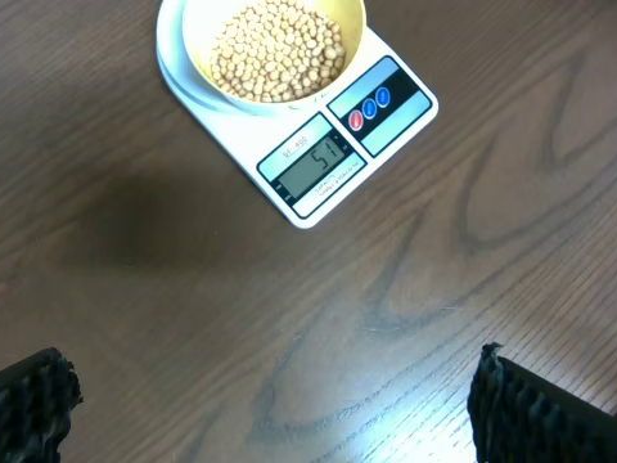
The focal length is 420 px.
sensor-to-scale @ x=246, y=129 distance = 31.5 centimetres
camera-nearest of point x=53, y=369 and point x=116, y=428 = point x=53, y=369
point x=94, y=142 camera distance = 33.1 centimetres
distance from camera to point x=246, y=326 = 31.0 centimetres
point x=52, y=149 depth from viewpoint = 32.8 centimetres
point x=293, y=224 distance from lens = 31.3 centimetres
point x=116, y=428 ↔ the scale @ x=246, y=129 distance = 24.0 centimetres
